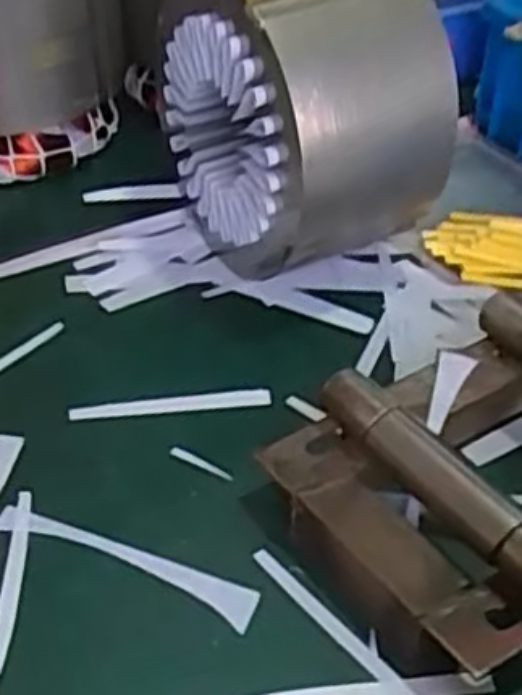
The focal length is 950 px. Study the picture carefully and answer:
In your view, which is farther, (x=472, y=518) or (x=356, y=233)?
(x=356, y=233)

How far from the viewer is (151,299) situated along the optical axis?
0.528 metres

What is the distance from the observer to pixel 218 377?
1.558ft

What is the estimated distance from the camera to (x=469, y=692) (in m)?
0.355

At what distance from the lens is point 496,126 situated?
66.2 cm

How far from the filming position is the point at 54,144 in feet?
1.949

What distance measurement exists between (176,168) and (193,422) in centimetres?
16.9

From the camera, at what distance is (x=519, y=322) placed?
44.1cm

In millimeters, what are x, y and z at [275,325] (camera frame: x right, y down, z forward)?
(7, -11, 518)

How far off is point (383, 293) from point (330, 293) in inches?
1.12

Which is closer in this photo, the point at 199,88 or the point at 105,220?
the point at 199,88

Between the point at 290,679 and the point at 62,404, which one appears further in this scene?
the point at 62,404

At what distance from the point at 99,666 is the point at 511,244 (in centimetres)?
33.5

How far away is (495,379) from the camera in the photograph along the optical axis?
1.458 ft

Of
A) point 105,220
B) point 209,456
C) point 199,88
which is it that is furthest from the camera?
point 105,220

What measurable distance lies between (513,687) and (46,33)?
0.419 meters

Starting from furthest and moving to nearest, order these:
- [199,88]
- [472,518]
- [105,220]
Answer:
[105,220]
[199,88]
[472,518]

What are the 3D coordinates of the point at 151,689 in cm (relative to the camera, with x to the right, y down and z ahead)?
(-4.1, 13.0, 34.9)

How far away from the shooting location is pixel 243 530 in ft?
1.337

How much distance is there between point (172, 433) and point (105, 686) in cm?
13.9

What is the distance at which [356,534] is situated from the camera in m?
0.373

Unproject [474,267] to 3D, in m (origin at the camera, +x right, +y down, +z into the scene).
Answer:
(0.116, -0.042, 0.546)

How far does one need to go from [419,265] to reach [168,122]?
161 millimetres
